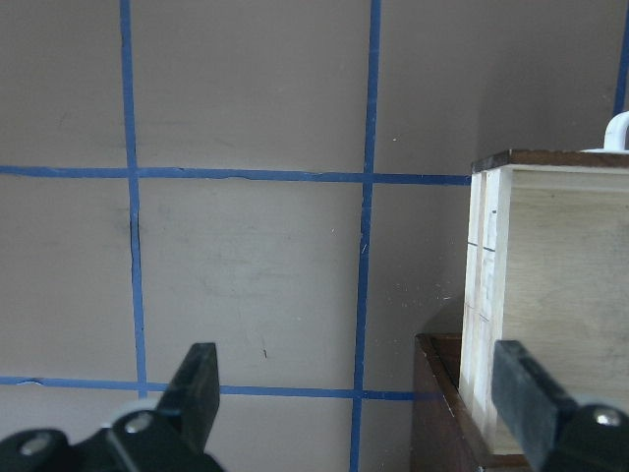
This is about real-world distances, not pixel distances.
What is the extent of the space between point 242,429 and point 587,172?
1.409 feet

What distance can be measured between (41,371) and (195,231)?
24.1 centimetres

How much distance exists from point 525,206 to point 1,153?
0.503 metres

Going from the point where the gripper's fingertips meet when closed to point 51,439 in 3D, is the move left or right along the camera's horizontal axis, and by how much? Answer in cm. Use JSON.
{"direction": "left", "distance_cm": 6.7}

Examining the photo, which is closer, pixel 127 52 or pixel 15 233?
pixel 127 52

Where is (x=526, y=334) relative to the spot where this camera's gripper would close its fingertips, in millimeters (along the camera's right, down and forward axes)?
(150, 41, 204)

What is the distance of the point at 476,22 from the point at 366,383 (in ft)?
1.264

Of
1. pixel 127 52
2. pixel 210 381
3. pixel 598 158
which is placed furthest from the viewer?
pixel 127 52

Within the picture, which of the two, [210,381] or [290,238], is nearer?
[210,381]

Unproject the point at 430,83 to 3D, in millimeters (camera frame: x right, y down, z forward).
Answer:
(106, -148, 447)

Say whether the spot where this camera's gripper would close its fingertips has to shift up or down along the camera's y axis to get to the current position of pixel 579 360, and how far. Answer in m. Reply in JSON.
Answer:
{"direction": "down", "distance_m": 0.061}

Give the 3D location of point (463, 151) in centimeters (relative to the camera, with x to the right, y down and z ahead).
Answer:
(14.1, -8.3, 45.8)

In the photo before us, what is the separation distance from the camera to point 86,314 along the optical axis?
0.498 meters

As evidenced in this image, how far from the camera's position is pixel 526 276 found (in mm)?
362

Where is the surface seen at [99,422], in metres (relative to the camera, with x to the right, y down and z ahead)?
(-0.253, 0.213, 0.521)

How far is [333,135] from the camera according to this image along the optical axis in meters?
0.458

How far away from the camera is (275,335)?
19.58 inches

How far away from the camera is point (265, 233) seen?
477mm

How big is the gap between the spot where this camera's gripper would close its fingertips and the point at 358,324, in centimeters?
34.0

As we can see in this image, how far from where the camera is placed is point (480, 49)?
44.1 cm

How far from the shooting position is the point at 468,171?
0.462 m

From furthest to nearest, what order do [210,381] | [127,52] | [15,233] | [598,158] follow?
[15,233]
[127,52]
[598,158]
[210,381]

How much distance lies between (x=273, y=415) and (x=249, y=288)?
149 millimetres

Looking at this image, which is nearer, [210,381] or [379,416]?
[210,381]

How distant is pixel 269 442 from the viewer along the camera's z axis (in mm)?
520

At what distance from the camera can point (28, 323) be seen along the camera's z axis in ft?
1.644

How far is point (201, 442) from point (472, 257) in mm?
281
